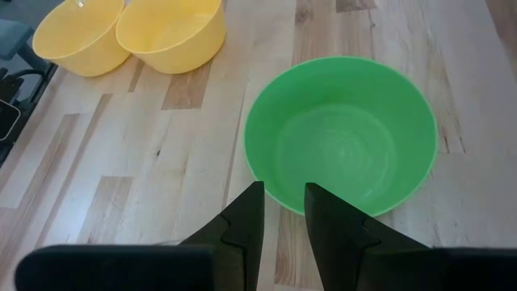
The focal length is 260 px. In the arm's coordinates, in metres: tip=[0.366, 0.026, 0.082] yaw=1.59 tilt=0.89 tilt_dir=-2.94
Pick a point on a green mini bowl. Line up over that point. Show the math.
Green mini bowl: pixel (343, 138)
Going straight down, the gripper lands at: (304, 236)
Gap right in the picture ≈ 0.037 m
Gap up in the picture ≈ 0.072 m
Picture right, in the arm's axes = (cos(yaw), sin(yaw)) = (cos(1.59), sin(1.59)) = (-0.019, 1.000)
Picture up, in the arm's axes = (-sin(yaw), cos(yaw)) = (-1.000, -0.019)
Move = gap right × picture right + gap up × picture up = 0.037 × (-0.019, 1.000) + 0.072 × (-1.000, -0.019) = (-0.073, 0.036) m
New position = tip + move = (0.366, 0.026) + (-0.073, 0.036) = (0.293, 0.062) m
Distance to move = √((-0.073)² + 0.036²) = 0.081 m
Lined up before moving (within 0.02 m)? 0.081 ≥ 0.02, so no
